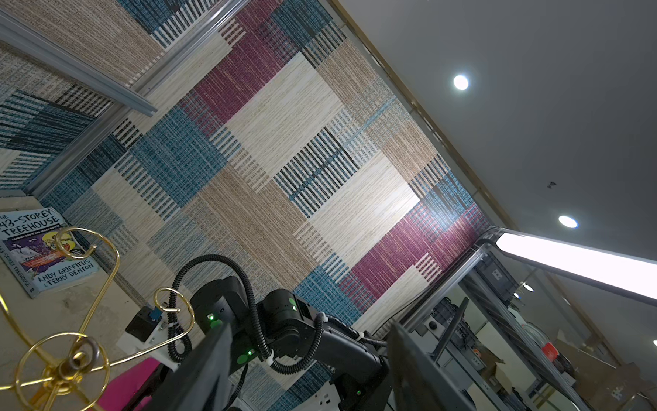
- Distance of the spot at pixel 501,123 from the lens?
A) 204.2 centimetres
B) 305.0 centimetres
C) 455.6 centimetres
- A
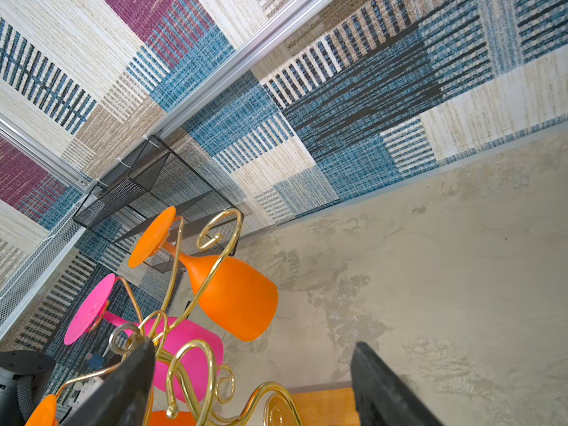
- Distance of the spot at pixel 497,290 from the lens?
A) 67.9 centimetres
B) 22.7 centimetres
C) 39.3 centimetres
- C
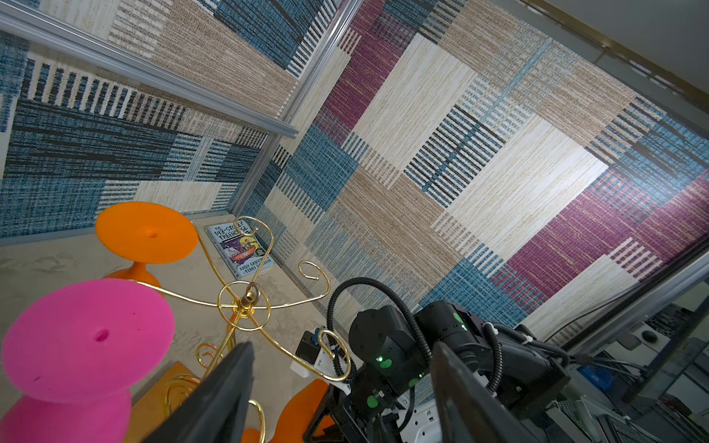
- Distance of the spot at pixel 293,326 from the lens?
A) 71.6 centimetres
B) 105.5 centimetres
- A
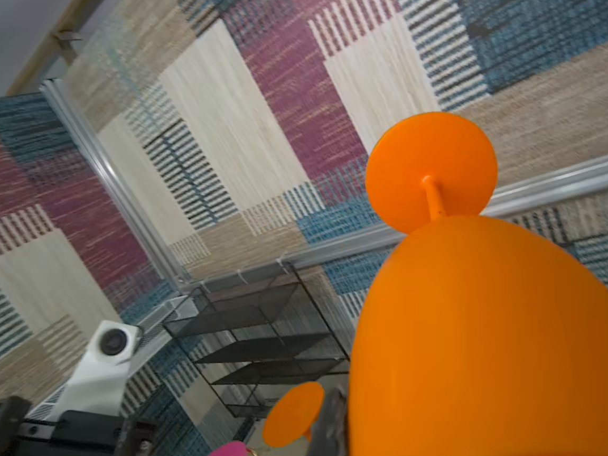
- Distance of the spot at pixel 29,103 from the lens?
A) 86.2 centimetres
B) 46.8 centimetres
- A
